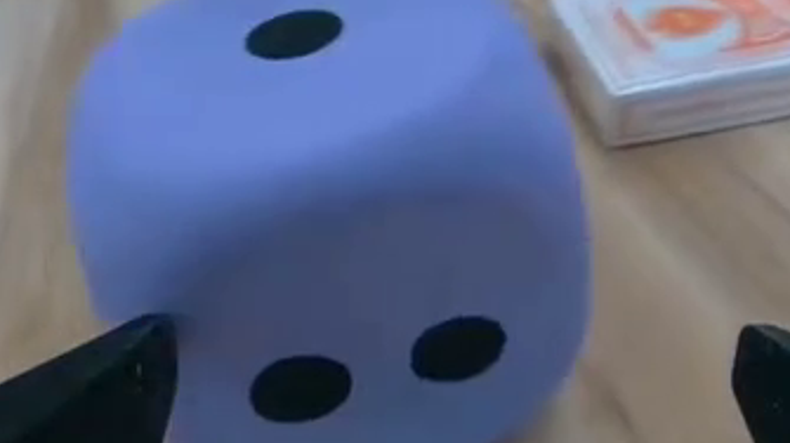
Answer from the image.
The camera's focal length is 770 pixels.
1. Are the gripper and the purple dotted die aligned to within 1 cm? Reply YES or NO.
NO
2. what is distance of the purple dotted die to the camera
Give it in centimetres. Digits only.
10.3
